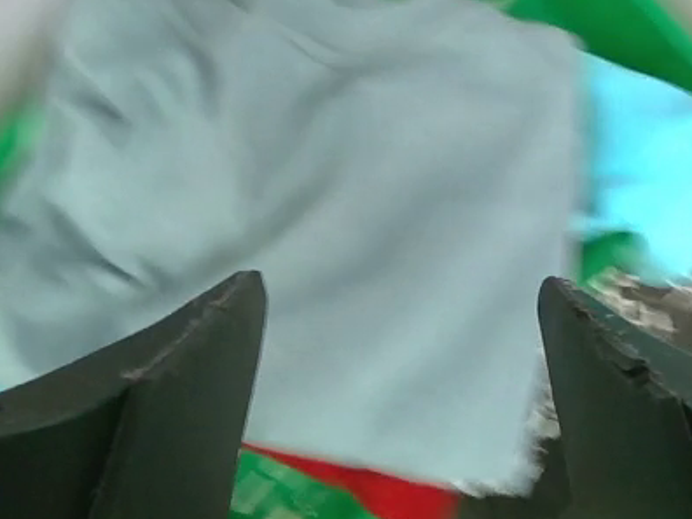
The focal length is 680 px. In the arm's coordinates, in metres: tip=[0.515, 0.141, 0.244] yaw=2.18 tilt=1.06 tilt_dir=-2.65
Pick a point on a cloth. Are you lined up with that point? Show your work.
Cloth: at (252, 114)
Going straight down, the gripper lands at: (338, 315)
Gap right in the image ≈ -0.039 m
Gap up in the image ≈ 0.079 m
Image right, in the arm's axes = (cos(yaw), sin(yaw)) = (cos(2.18), sin(2.18)) = (-0.572, 0.820)
Image up, in the arm's axes = (-sin(yaw), cos(yaw)) = (-0.820, -0.572)
Move = gap right · image right + gap up · image up = -0.039 · (-0.572, 0.820) + 0.079 · (-0.820, -0.572) = (-0.042, -0.077) m
Goal = tip + move = (0.515, 0.141) + (-0.042, -0.077) = (0.473, 0.064) m
Distance to move = √((-0.042)² + (-0.077)²) = 0.088 m
Lined up (within 0.02 m)? 0.088 ≥ 0.02, so no
